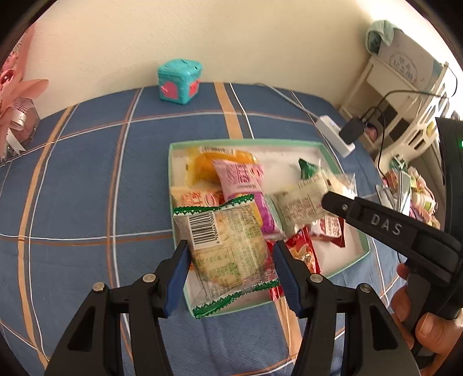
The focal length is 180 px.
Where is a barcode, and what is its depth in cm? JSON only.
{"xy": [205, 234], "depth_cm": 10.4}
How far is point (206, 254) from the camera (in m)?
0.099
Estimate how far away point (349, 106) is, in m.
0.503
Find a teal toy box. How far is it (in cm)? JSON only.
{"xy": [179, 76], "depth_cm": 26.9}
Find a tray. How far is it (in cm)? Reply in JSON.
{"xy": [278, 156], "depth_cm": 30.8}
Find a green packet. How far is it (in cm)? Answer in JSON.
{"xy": [230, 255], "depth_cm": 10.1}
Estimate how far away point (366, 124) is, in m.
0.295
